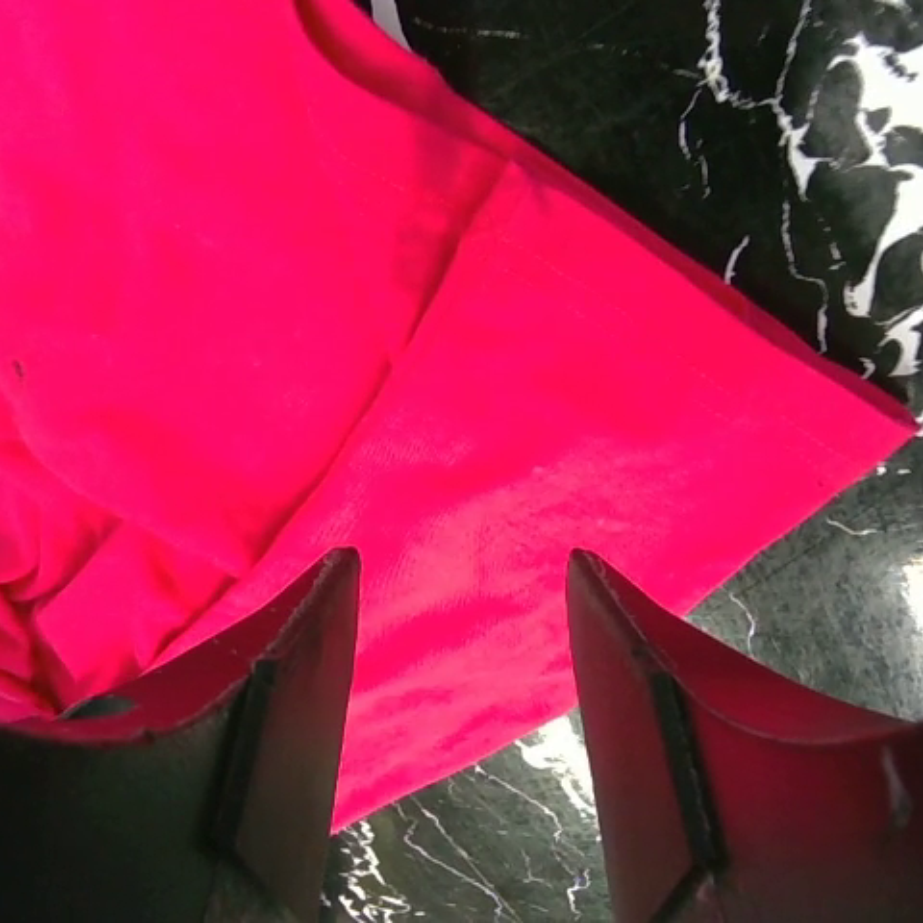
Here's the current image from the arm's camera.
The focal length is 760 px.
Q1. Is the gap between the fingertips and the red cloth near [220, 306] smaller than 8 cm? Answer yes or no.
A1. No

